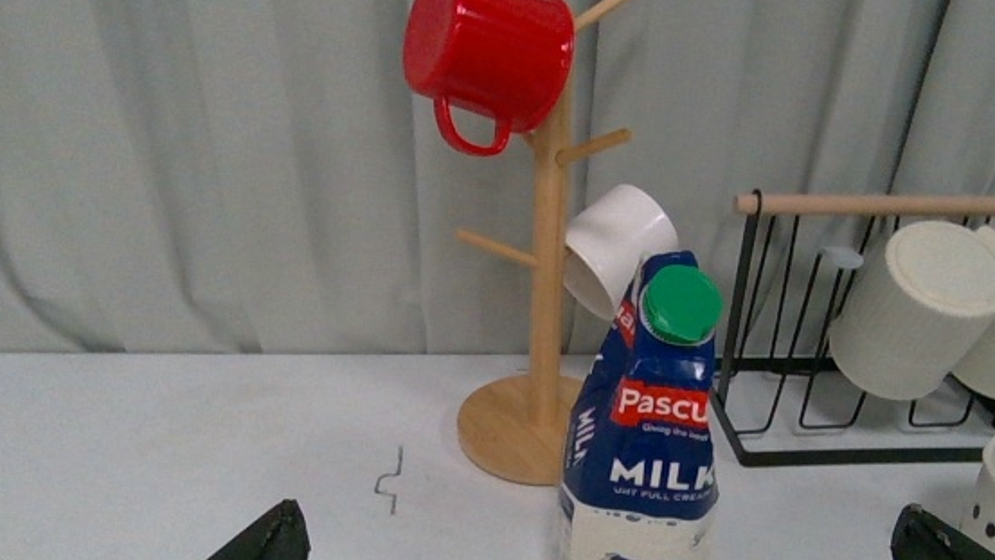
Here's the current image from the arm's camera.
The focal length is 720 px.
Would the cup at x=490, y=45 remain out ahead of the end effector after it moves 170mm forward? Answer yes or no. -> Yes
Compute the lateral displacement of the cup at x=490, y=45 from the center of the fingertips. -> 0.9in to the left
